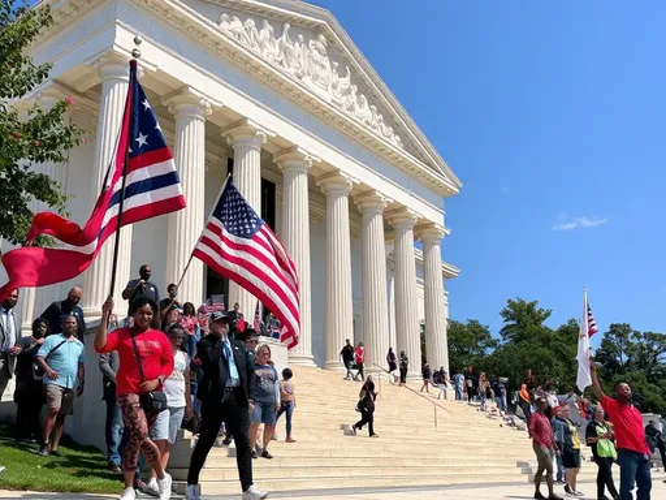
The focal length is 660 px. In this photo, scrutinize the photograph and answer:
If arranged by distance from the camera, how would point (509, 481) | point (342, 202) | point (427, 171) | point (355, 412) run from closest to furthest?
point (509, 481), point (355, 412), point (342, 202), point (427, 171)

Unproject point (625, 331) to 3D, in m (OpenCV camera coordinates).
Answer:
(34.10, 9.50, 77.65)

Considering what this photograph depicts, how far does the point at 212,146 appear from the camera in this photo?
28383 millimetres

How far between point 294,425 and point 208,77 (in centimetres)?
1347

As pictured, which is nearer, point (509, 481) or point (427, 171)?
point (509, 481)

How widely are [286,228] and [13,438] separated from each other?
1668cm

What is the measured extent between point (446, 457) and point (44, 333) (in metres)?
9.66

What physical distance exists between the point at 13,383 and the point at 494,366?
162ft

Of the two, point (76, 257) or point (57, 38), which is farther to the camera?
point (57, 38)

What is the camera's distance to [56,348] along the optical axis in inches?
390

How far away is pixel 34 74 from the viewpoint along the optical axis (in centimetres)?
1336

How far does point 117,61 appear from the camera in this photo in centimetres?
2031

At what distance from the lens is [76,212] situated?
2276 centimetres

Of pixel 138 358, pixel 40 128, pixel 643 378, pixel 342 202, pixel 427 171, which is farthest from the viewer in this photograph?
pixel 643 378

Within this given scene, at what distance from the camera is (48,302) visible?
20.2 m

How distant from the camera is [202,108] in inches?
893

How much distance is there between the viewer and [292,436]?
13.6 metres

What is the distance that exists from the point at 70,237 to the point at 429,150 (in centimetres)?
3052

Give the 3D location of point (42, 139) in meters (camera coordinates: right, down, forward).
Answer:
(-5.65, -2.14, 12.63)

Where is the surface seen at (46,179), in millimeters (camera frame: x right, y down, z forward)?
(-5630, -1391, 12767)

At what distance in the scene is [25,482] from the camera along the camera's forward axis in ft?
24.8

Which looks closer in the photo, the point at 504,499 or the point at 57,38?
the point at 504,499

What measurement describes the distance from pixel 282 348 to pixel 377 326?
39.8ft
